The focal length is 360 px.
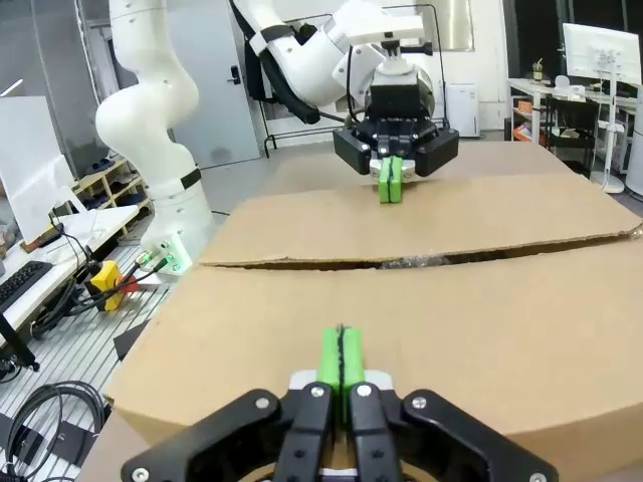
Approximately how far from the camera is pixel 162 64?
1.743 feet

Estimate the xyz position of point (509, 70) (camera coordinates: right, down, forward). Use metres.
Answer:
(2.099, -1.995, 3.255)

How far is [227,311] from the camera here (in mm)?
203

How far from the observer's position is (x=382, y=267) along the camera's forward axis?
0.719 feet

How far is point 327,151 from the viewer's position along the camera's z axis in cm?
383.7

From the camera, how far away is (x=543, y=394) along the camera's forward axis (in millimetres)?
119

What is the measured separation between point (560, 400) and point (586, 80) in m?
3.448

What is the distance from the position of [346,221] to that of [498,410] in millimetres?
179

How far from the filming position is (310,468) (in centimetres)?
7.5

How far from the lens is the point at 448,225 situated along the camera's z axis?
23.8cm

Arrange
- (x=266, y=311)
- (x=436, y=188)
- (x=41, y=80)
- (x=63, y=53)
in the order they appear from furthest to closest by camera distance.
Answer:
(x=63, y=53), (x=41, y=80), (x=436, y=188), (x=266, y=311)

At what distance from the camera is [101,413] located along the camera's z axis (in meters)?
0.404

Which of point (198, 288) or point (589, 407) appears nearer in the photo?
point (589, 407)

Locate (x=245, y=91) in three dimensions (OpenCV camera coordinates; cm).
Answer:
(-80.7, -167.5, 349.2)

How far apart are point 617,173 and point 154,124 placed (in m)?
3.475

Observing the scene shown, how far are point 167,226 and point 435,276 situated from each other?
61.6cm

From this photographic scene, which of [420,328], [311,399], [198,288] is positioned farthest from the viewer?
[198,288]

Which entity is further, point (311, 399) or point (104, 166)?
point (104, 166)

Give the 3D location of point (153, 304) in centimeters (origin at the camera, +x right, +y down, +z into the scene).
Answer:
(-33.6, 11.0, 65.4)

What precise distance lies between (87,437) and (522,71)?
4.359 metres

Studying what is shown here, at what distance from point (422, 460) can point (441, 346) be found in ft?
0.226

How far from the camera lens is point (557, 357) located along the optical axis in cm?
13.2

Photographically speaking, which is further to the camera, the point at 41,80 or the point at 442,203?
the point at 41,80
